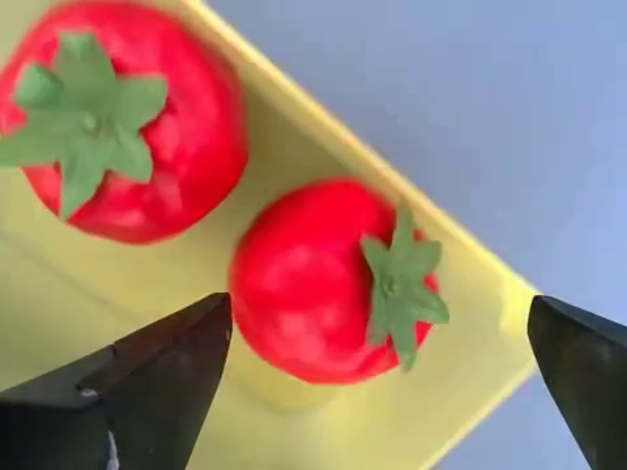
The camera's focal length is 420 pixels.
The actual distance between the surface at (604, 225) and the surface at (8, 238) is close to 26.0 cm.
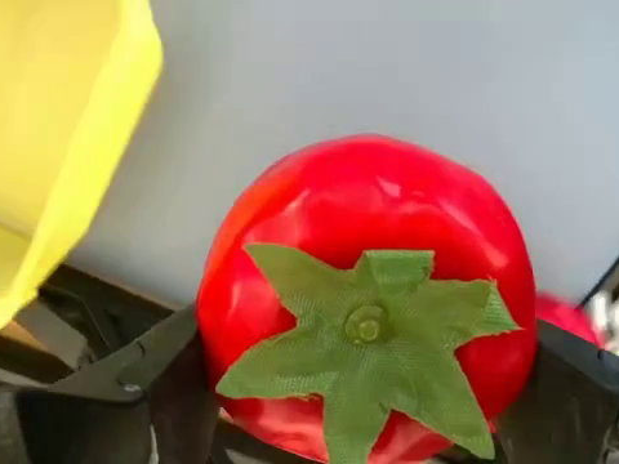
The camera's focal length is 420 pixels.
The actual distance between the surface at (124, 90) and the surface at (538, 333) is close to 14.4 cm.
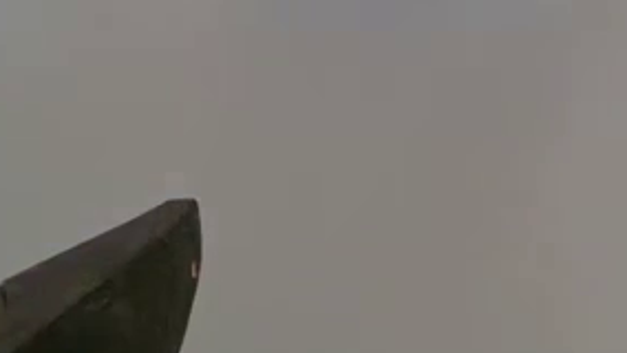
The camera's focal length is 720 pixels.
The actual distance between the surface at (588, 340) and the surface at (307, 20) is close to 17.3 cm.
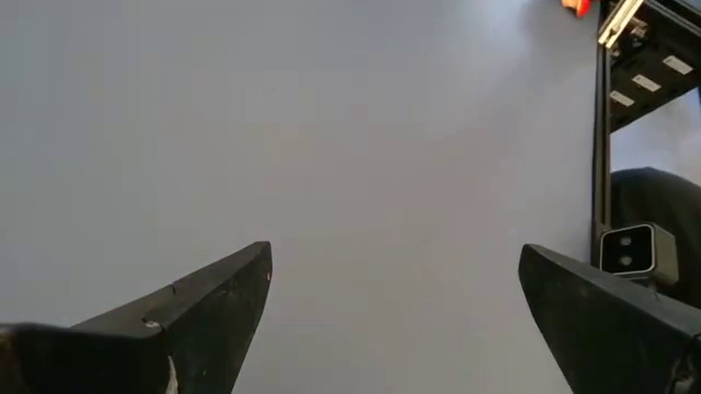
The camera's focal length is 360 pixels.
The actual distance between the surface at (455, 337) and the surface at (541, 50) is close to 35.2 cm.
